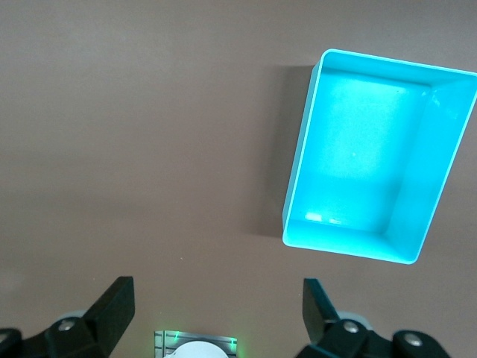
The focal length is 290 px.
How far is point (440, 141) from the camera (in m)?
0.469
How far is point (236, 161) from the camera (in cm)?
56.9
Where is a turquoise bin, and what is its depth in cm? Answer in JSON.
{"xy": [384, 119], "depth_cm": 53.5}
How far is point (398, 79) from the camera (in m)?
0.510
